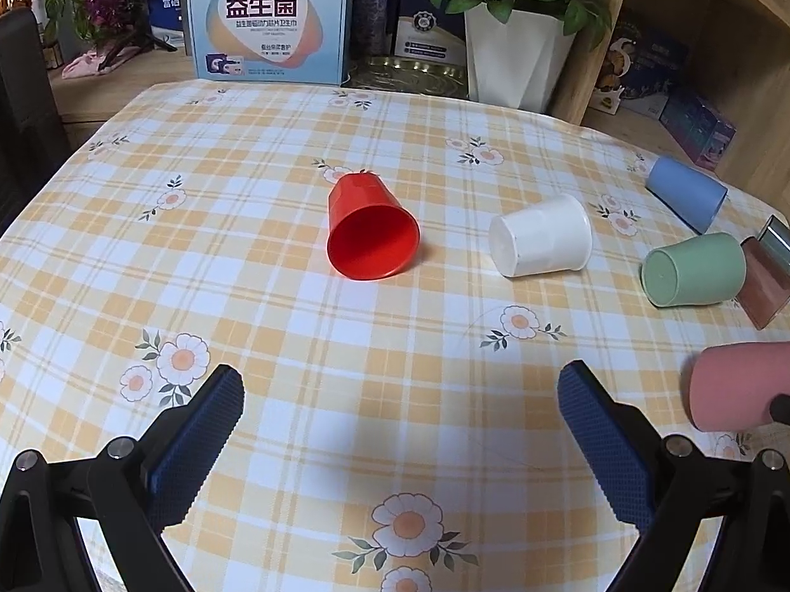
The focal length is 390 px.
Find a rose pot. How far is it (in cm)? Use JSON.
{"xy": [515, 59], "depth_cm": 46.2}
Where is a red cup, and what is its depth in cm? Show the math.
Pixel: (374, 236)
Edge pixels: (373, 174), (373, 279)
Apparent size = 279 - 174 = 105 px
True size: about 8.0 cm
Distance = focal length * true size / apparent size = 390 * 8.0 / 105 = 29.7 cm
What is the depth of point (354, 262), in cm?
29.5
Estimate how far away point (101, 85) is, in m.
0.59
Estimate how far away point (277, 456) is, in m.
0.19
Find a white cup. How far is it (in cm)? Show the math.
Pixel: (547, 236)
Edge pixels: (536, 204), (545, 272)
Apparent size = sqrt((545 - 536)^2 + (272 - 204)^2) = 69 px
True size: about 5.3 cm
Distance = focal length * true size / apparent size = 390 * 5.3 / 69 = 30.0 cm
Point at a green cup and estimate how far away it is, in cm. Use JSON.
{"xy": [702, 268], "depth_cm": 27.2}
